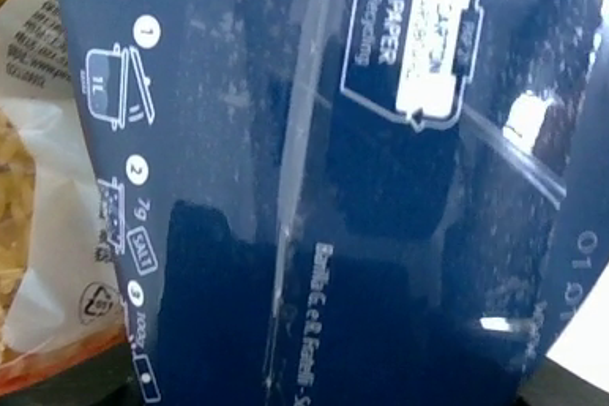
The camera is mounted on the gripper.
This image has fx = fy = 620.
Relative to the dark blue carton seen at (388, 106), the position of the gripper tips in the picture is lower.
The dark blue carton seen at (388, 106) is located 9.1 centimetres from the end effector's fingertips.
